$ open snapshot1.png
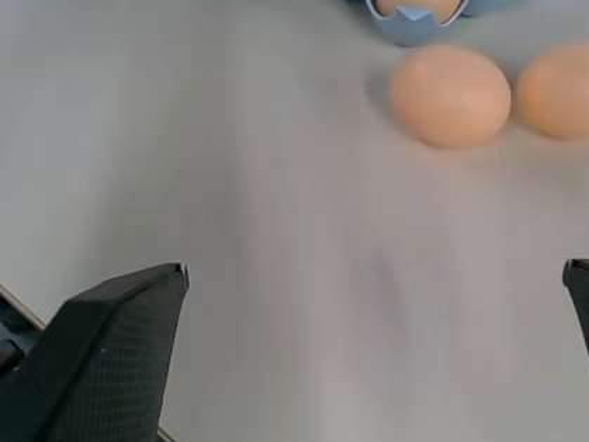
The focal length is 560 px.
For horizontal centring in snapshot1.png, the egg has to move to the left.
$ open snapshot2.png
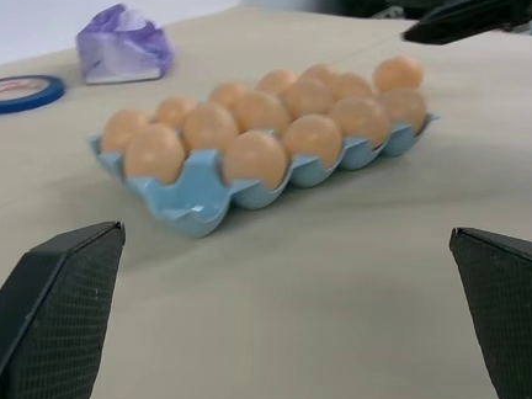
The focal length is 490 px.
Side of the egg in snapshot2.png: left.
